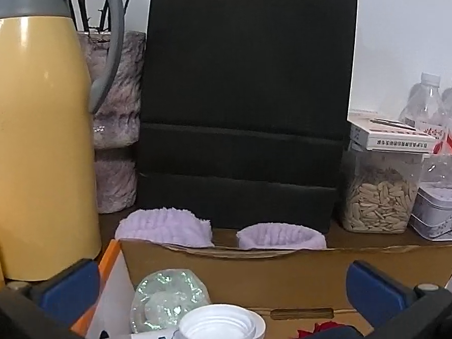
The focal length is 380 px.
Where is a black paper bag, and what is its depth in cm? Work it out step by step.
Position in the image: (247, 102)
Edges: (142, 92), (349, 106)
Size in pixels = √((349 − 142)² + (106 − 92)²) = 207 px
True size ≈ 24.9 cm
Depth = focal length × true size / size in pixels = 380 × 24.9 / 207 = 45.7 cm
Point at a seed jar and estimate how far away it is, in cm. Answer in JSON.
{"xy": [382, 193], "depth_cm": 45.9}
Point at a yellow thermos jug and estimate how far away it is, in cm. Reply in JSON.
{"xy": [30, 132], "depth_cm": 29.1}
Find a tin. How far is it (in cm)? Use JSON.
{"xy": [448, 214], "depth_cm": 45.1}
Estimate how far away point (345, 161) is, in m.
0.471
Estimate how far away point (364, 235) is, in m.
0.473
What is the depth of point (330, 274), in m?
0.300
